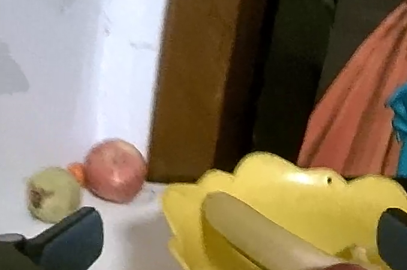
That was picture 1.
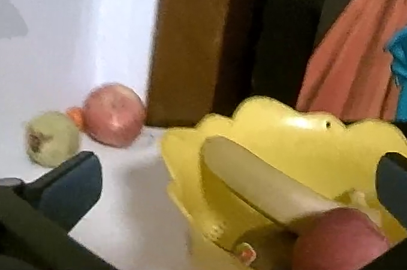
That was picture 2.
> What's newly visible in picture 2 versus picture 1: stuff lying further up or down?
down
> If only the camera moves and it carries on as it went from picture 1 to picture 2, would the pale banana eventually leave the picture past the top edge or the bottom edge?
the top edge
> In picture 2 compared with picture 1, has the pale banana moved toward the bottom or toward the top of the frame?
toward the top
